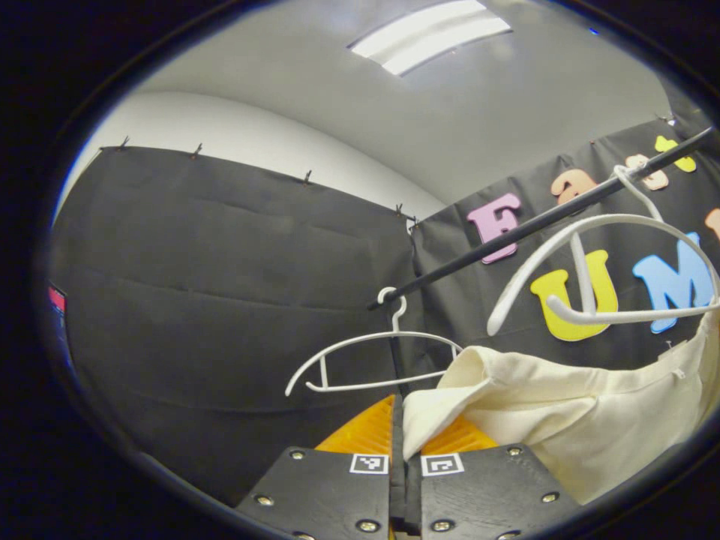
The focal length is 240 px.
Not the pixel distance, the real one: how far is the spot at (229,304) from the spot at (272,377)? Tell me briefly.
Just about 11.2 inches.
Say the depth of the spot at (202,279). Answer in a sentence.
I'd estimate 25.7 inches.
Is the spot at (427,145) more than 40 inches from where the picture was taken? (yes/no)
Yes
For the log: distance between the spot at (427,145) and the spot at (202,279)? Answer in a sentence.
It comes to 88.8 inches.
Tell me how far into the scene the spot at (518,138) sits, measured from the camera. Tell me briefly.
About 65.3 inches from the camera.
